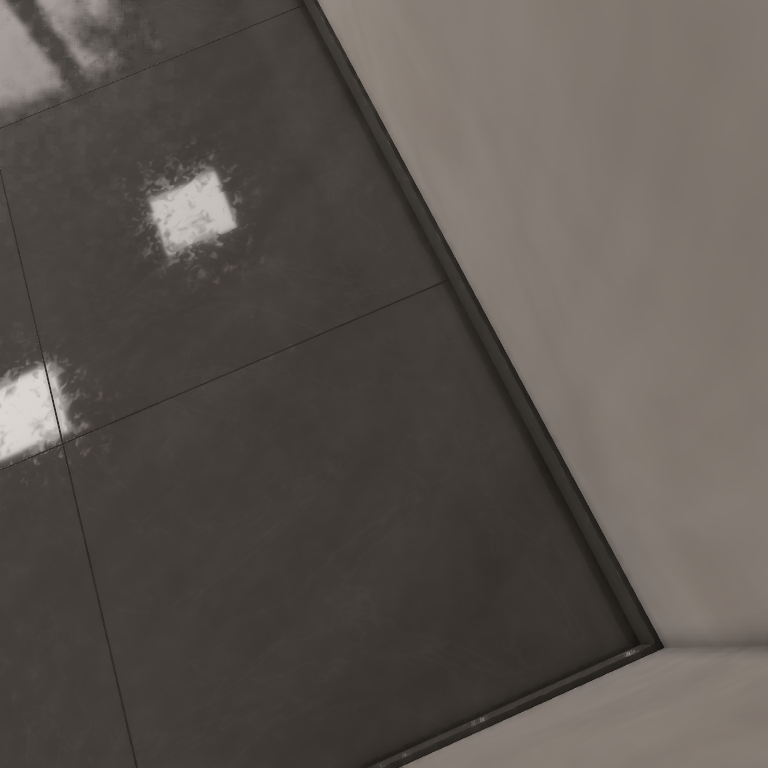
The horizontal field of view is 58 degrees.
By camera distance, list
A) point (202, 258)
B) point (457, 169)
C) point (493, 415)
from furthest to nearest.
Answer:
point (202, 258) > point (493, 415) > point (457, 169)

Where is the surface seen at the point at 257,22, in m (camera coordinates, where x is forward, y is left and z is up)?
(2.009, 0.369, 1.055)

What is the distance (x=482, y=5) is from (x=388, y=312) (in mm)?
861

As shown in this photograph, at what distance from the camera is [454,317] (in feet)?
5.22

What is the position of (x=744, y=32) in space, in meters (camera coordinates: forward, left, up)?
(0.431, -0.226, 0.220)

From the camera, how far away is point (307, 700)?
1332 millimetres

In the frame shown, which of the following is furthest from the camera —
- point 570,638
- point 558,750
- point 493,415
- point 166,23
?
point 166,23

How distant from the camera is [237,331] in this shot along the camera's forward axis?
164.5cm

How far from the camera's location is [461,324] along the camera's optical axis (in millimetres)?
1581

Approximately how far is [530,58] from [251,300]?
3.468 ft

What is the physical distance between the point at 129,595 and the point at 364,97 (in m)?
1.29

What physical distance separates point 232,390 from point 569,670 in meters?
0.92

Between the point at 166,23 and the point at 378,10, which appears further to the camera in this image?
the point at 166,23

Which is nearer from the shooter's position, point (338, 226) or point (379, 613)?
point (379, 613)

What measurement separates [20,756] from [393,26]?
5.118 ft

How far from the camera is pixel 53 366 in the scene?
167.1 cm

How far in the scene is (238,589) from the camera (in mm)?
1424

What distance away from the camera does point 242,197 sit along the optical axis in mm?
1786

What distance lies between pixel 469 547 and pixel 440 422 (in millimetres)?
274

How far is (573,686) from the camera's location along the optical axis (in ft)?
3.90

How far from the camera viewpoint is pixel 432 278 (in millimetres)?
1634

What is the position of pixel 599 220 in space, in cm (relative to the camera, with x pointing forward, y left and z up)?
(74.2, -23.2, 17.6)
